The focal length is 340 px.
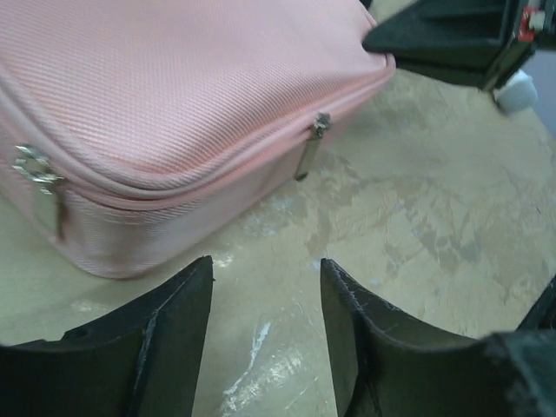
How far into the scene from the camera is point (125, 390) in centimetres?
6.7

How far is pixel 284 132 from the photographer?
5.77 inches

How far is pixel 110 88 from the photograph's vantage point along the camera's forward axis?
0.363 ft

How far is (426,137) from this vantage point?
1.219ft

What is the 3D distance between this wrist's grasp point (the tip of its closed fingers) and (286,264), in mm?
78

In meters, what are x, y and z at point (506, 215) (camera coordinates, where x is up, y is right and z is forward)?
(-0.004, 0.254, 0.383)

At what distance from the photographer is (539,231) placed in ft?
1.326

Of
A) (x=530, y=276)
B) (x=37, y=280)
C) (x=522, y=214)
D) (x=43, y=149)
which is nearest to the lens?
(x=43, y=149)

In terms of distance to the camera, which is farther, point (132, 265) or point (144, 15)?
point (132, 265)

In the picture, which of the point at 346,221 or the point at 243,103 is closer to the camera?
the point at 243,103

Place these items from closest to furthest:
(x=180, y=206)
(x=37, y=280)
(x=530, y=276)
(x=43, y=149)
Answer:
(x=43, y=149) < (x=180, y=206) < (x=37, y=280) < (x=530, y=276)

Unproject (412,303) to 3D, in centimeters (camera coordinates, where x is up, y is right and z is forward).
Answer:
(-7.2, 10.0, 26.2)

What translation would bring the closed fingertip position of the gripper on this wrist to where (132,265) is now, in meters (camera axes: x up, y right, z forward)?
(-0.002, -0.065, 0.014)

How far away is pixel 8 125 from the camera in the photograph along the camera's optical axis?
10.0 cm

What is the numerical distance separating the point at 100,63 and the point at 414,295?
25.4 centimetres

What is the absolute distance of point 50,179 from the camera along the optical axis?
100mm

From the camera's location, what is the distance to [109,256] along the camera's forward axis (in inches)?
5.71

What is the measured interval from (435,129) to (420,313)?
22.6 centimetres

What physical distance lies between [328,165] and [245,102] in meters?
0.157

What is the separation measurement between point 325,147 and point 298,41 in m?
0.123

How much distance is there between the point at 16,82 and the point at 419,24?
0.723ft

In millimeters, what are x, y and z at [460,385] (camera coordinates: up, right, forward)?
(-22, 22, 42)

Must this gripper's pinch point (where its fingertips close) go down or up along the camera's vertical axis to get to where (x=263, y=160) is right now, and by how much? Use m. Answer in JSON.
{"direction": "up", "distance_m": 0.046}

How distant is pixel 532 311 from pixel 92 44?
16.09 inches

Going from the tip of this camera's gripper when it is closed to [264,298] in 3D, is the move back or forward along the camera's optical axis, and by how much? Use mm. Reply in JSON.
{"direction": "forward", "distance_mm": 60}

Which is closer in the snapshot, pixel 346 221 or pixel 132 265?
pixel 132 265

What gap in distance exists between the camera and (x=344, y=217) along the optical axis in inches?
10.48
